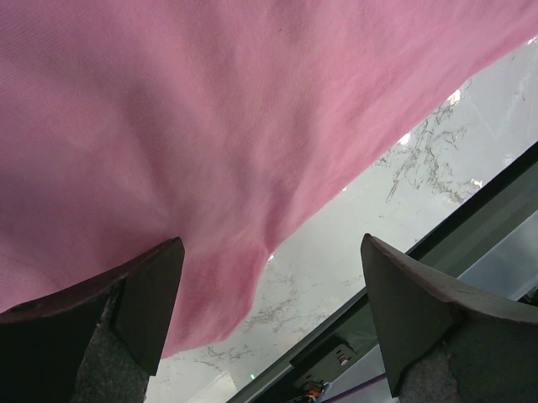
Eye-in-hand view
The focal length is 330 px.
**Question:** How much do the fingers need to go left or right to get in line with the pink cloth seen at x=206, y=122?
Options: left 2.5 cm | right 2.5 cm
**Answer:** left 2.5 cm

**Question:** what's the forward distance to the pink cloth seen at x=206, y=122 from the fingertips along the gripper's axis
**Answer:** 2.7 cm

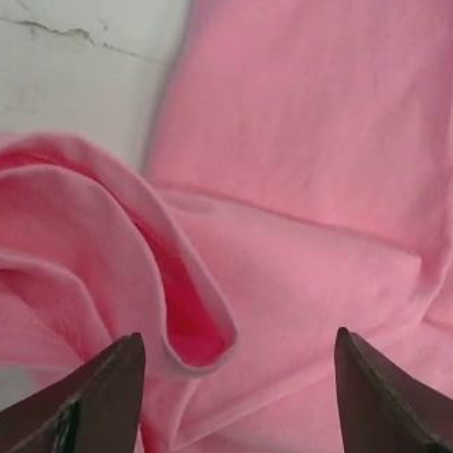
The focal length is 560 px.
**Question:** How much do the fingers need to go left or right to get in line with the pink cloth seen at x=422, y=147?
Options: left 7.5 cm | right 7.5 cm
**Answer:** right 7.5 cm

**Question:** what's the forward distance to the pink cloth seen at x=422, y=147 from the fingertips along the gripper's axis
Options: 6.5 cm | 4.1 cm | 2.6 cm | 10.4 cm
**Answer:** 10.4 cm

